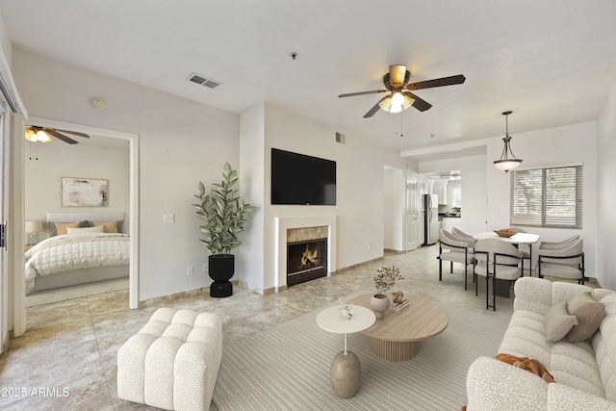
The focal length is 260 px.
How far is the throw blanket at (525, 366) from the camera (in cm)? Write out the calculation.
Opposite edges: (496, 355), (555, 381)
Actual size ≈ 33.9 cm
Apparent size = √((555 − 496)² + (381 − 355)²) = 64 px
Distance = focal length × actual size / apparent size = 260 × 33.9 / 64 = 137.7 cm
